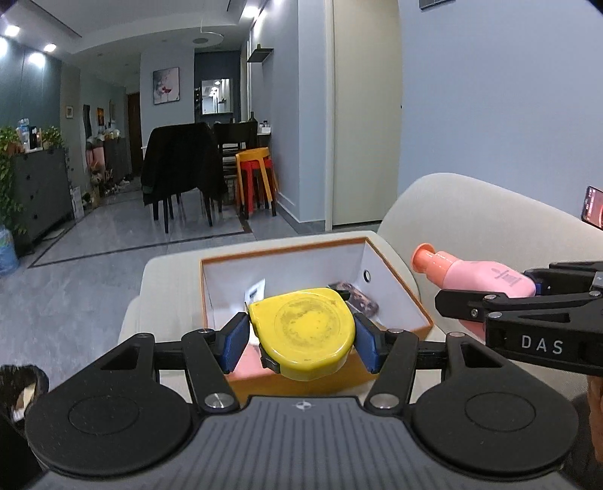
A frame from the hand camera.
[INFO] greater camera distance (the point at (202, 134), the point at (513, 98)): point at (202, 134)
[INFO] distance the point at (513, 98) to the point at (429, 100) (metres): 0.33
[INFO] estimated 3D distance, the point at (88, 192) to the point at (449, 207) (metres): 4.49
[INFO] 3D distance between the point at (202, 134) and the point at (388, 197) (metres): 1.54
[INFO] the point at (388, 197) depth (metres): 2.22
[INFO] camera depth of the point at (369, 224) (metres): 2.24
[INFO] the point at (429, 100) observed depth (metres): 0.75
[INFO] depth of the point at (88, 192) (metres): 3.21
